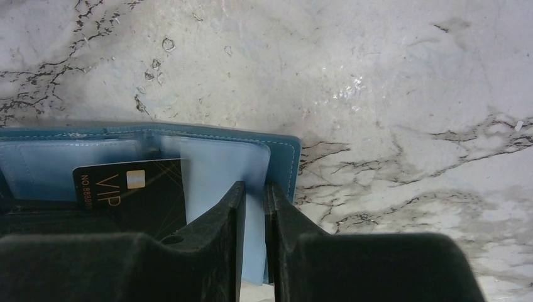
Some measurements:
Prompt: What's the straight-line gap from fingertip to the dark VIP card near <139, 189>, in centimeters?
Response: 6.2cm away.

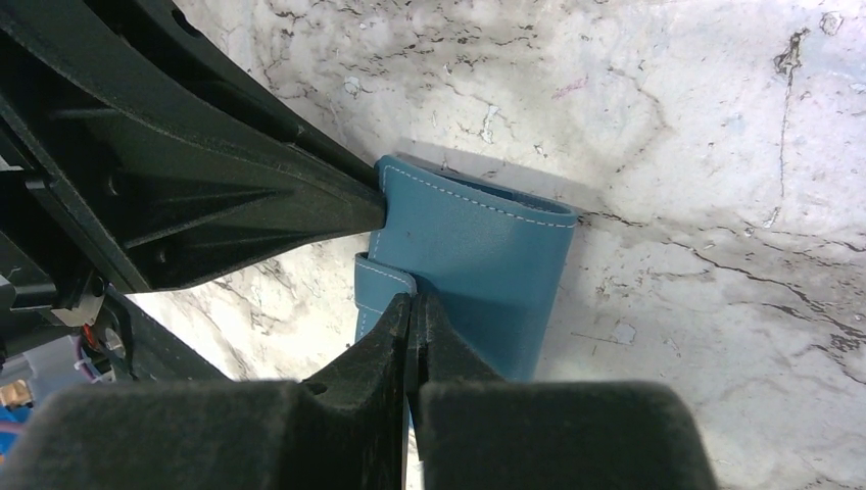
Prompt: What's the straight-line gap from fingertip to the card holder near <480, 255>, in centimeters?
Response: 2.8cm away.

